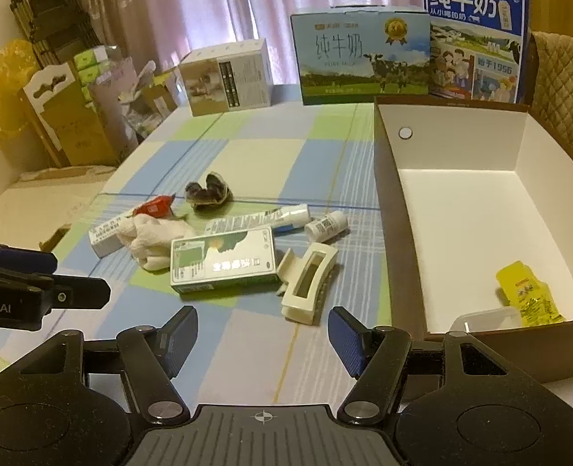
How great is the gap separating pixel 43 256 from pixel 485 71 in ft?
2.467

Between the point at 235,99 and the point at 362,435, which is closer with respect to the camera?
the point at 362,435

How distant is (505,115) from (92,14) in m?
2.117

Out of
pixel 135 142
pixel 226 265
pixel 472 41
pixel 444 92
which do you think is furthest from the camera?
pixel 135 142

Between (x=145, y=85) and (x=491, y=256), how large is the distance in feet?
4.182

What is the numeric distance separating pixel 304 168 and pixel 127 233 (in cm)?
27.4

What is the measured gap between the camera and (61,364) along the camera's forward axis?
0.219ft

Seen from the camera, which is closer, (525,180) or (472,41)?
(525,180)

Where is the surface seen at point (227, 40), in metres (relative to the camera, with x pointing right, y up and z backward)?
(-0.281, 0.969, -1.471)

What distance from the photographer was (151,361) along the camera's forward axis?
0.072 m

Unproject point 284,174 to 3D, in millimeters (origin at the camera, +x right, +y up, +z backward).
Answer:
(-3, 88, -502)

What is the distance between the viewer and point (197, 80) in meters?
0.644

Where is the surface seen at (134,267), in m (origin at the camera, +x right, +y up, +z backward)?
(-0.193, -0.044, -0.396)

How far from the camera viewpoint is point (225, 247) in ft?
1.138

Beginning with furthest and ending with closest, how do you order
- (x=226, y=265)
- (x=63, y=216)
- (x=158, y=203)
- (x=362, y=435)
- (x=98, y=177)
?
1. (x=98, y=177)
2. (x=63, y=216)
3. (x=158, y=203)
4. (x=226, y=265)
5. (x=362, y=435)

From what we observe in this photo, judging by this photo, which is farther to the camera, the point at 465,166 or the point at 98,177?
the point at 98,177

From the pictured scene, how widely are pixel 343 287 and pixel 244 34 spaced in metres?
1.512

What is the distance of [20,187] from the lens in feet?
4.029

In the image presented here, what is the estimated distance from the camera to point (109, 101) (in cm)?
112.3

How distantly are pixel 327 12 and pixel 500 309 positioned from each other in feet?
1.887

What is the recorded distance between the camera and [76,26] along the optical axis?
1.403m

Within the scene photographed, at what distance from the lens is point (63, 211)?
1017 mm

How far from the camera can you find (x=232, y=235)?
35.4cm
